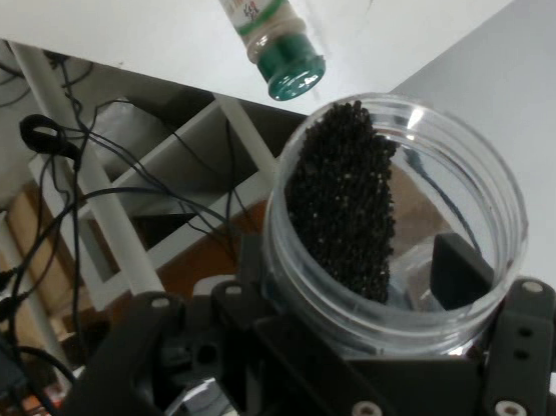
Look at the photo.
**Question:** Calculate the distance from the green cap at column 290, row 65 to the jar at column 262, row 17. Report lengths in cm. Return JSON.
**Answer:** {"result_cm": 3.3}

**Question:** Quick one: is the green cap under 1 centimeter wide? Return JSON.
**Answer:** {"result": false}

